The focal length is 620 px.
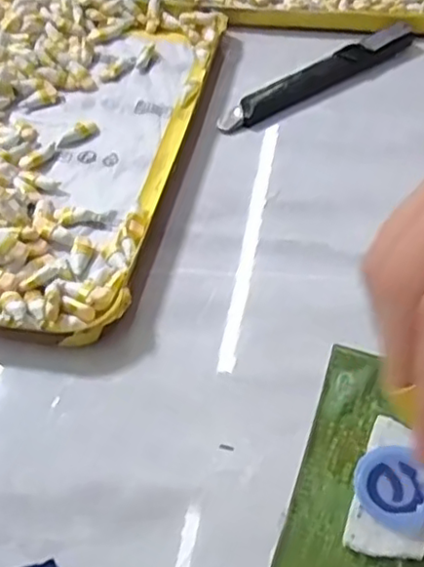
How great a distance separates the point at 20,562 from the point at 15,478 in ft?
0.10

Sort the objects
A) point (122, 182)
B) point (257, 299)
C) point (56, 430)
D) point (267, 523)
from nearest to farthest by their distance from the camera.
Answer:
point (267, 523) → point (56, 430) → point (257, 299) → point (122, 182)

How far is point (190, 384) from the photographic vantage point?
0.23 metres

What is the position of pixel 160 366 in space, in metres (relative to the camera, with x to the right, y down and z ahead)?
(-0.020, 0.032, 0.240)

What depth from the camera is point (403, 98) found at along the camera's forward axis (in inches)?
13.57

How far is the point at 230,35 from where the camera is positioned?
0.39m

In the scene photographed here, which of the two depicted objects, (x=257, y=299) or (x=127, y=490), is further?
(x=257, y=299)

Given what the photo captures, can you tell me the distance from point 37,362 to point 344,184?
6.50 inches

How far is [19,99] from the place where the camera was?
0.35m

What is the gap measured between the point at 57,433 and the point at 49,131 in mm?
172

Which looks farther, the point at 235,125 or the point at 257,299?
the point at 235,125

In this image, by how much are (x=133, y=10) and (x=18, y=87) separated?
3.55 inches

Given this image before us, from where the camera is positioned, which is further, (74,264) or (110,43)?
(110,43)

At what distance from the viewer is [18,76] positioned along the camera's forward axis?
35.2 centimetres

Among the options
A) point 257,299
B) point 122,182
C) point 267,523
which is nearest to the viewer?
point 267,523

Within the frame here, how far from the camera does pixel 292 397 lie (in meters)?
0.23

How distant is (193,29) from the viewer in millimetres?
381

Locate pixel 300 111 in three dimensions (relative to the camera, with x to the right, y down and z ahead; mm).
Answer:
(47, -90, 336)

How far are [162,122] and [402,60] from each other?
5.71 inches

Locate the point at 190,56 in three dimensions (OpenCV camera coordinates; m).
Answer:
(-0.012, -0.129, 0.370)

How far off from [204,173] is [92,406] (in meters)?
0.14

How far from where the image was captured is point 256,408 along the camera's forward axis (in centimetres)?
23.0

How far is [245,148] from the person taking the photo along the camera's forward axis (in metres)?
0.33
